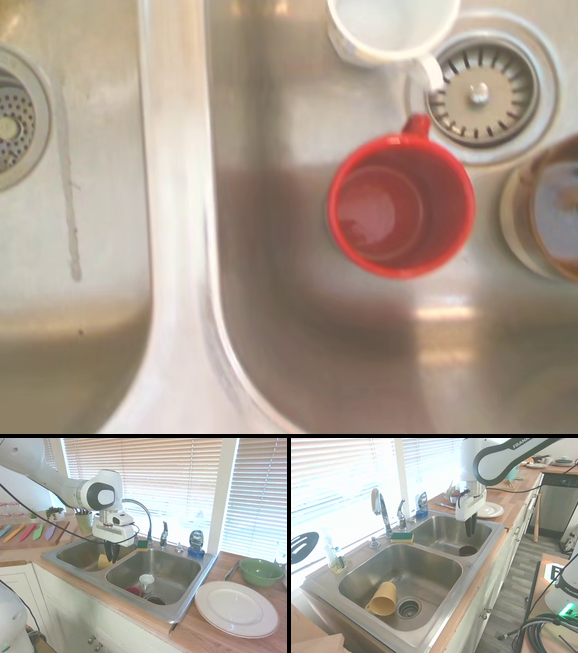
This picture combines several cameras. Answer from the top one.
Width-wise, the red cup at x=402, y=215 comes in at 9.1 centimetres.
